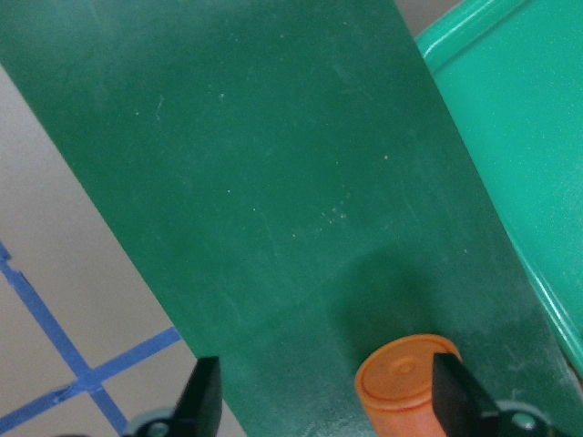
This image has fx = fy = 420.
**How much more must the gripper move forward for its fingers to be level with the orange cylinder at 395,377?**
1.8 cm

**On which side, left or right, of the fingers is the orange cylinder at 395,377?**
right

